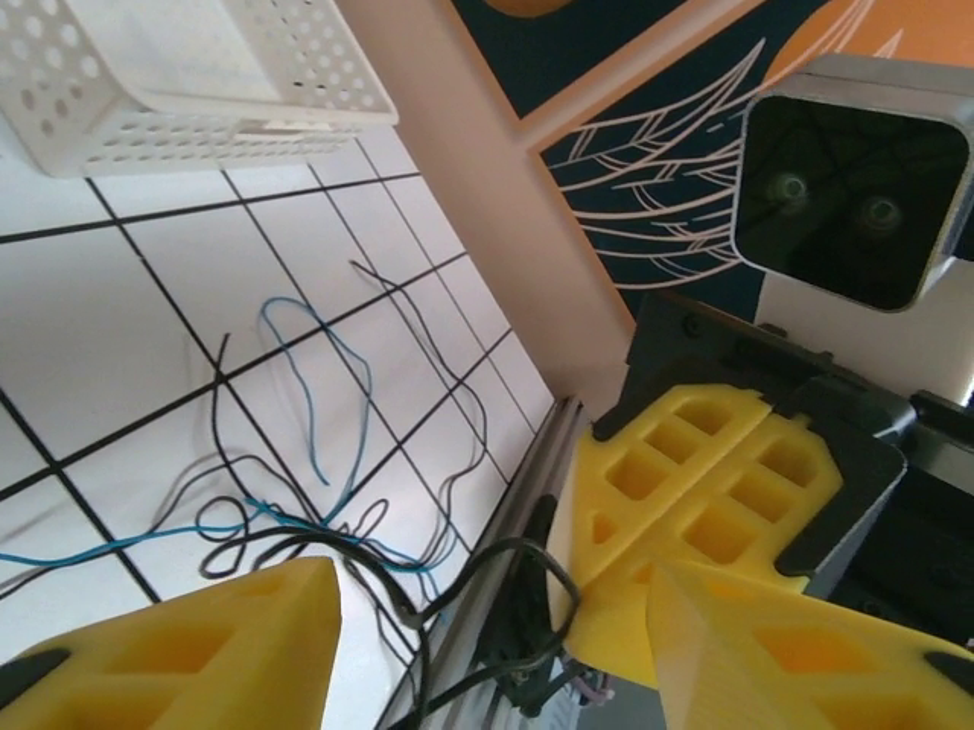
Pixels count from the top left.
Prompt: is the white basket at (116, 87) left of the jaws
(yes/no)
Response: yes

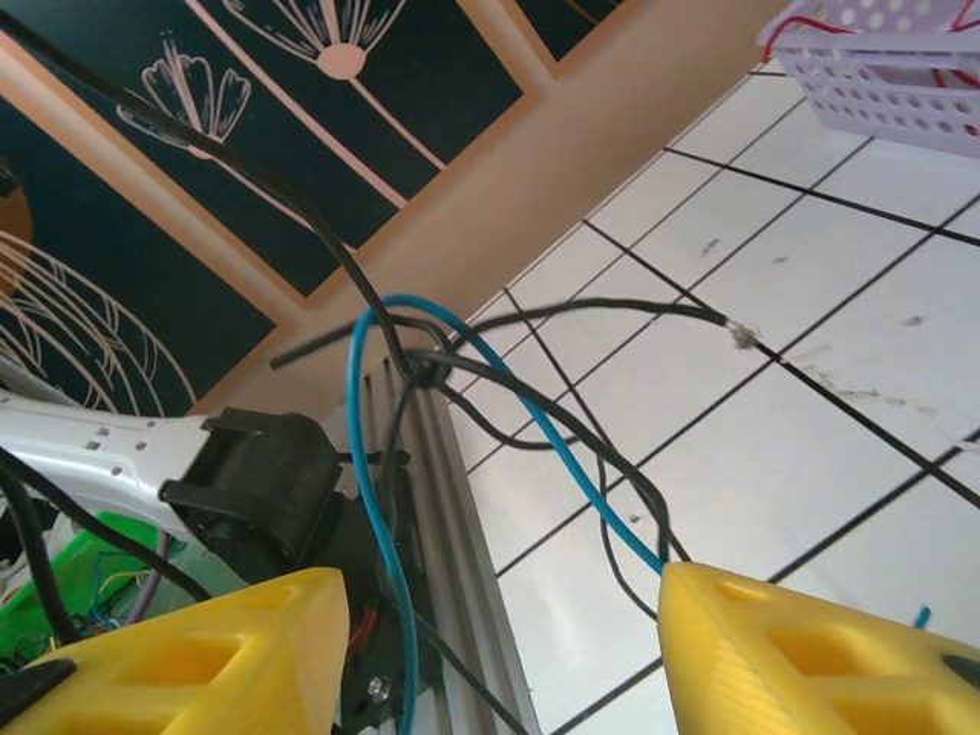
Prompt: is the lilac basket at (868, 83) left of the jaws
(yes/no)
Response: no

